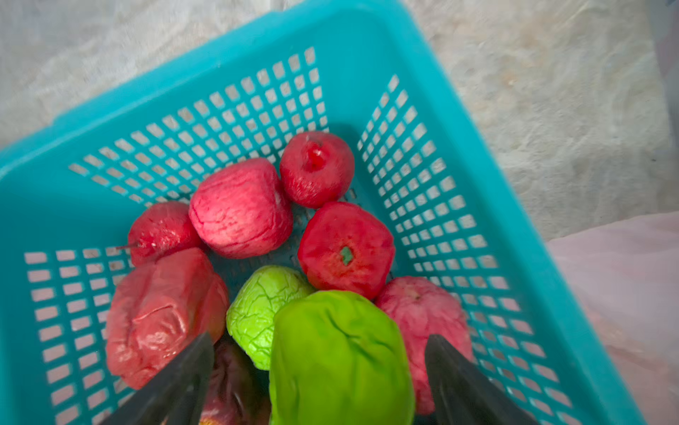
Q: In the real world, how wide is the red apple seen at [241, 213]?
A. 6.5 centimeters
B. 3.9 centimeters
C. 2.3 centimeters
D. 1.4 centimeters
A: A
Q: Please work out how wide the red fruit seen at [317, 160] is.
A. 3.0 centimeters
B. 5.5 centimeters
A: B
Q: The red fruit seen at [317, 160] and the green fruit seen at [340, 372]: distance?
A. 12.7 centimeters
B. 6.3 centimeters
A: A
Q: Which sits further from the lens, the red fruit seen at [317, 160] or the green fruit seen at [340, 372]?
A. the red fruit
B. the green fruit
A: A
